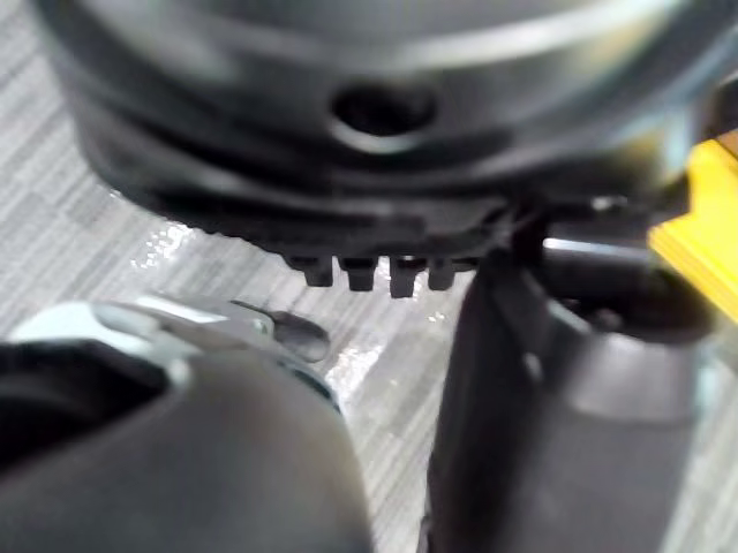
| point (614,406)/point (375,301) closer to camera | point (614,406) |
| point (339,528) to point (614,406) straight line (millimetres) | 76 |
| range to point (339,528) (millimetres) | 89 |
| point (404,283) distance from lens (millimetres) | 130 |
| point (223,395) depth (millimetres) | 70 |
| point (236,522) depth beyond point (423,203) (millimetres) | 20 |
